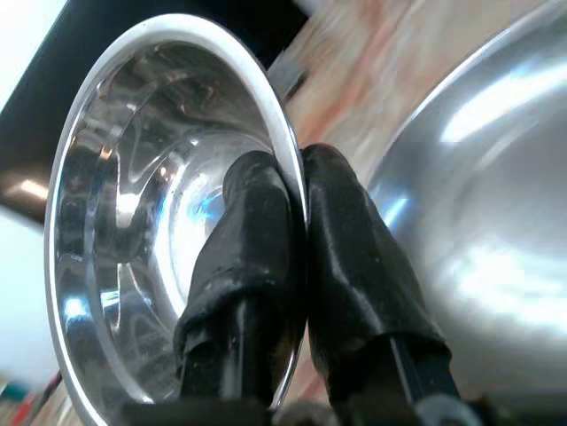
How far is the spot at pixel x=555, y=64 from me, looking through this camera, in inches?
The spot at pixel x=555, y=64 sits about 6.7 in away.

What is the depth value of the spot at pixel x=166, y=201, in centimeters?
Estimated at 16.1 cm.

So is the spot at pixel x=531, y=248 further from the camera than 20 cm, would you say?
nope

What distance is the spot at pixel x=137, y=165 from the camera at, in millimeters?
159 mm or so.

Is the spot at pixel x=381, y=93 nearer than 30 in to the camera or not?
yep

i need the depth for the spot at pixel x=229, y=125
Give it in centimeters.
The camera is 13.6 cm from the spot at pixel x=229, y=125.

